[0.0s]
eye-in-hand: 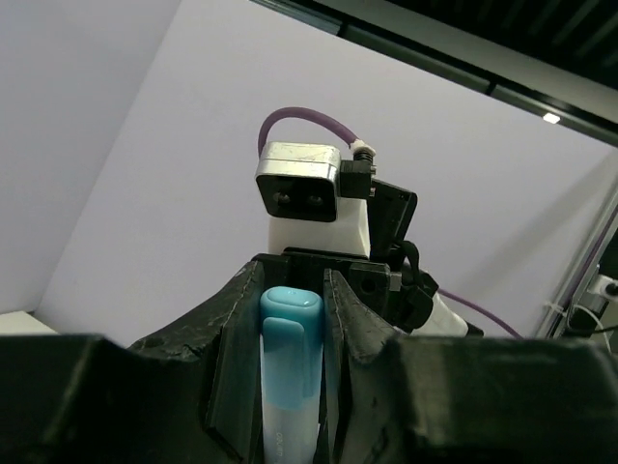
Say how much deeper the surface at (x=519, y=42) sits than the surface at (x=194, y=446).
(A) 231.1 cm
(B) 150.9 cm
(A) 231.1 cm
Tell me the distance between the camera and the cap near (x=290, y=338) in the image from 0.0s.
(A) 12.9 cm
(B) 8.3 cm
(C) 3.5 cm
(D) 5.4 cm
(A) 12.9 cm
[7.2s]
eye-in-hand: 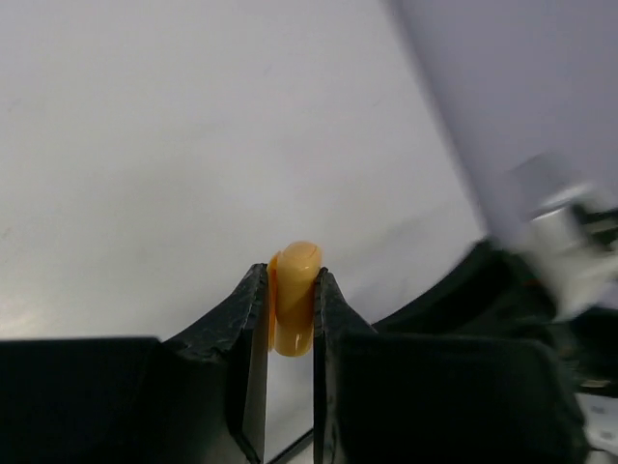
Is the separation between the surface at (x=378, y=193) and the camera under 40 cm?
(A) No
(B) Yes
(A) No
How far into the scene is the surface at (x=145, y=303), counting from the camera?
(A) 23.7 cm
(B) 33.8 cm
(B) 33.8 cm
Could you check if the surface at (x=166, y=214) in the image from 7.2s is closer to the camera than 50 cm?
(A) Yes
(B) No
(A) Yes
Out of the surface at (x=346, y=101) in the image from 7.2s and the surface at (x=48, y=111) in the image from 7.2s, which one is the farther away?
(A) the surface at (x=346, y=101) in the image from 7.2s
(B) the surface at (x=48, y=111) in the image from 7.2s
(A) the surface at (x=346, y=101) in the image from 7.2s
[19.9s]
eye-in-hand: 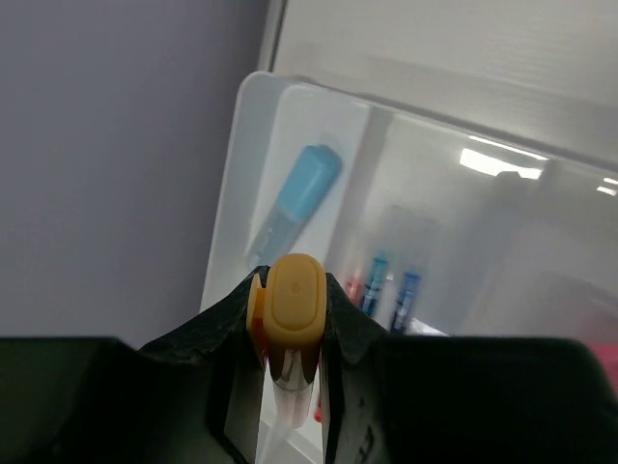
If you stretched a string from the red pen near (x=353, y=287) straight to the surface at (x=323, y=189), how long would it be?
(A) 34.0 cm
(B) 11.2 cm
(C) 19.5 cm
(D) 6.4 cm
(D) 6.4 cm
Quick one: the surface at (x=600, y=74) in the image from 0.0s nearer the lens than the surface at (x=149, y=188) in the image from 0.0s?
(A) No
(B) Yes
(A) No
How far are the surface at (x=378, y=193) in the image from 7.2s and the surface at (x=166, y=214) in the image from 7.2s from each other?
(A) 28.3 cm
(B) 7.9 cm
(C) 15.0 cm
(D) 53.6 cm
(A) 28.3 cm
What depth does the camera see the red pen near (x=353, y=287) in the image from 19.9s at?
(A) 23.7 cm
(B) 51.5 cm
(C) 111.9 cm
(A) 23.7 cm
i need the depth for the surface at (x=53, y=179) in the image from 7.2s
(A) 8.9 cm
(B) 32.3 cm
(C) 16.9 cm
(B) 32.3 cm
